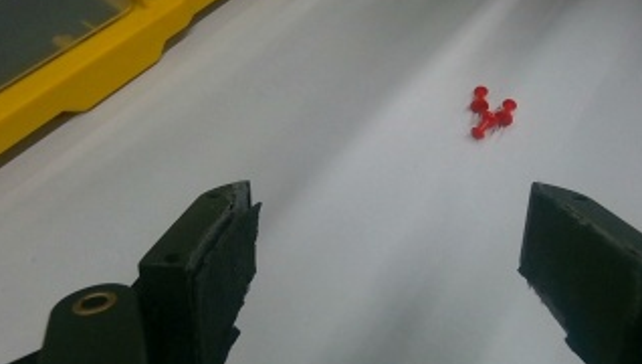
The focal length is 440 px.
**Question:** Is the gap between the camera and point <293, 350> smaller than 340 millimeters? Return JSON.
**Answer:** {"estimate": true}

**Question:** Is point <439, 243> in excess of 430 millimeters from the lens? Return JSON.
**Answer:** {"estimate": false}

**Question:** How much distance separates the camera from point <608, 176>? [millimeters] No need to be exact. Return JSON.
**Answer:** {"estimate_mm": 200}

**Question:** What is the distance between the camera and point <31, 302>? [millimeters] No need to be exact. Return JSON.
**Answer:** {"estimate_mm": 185}

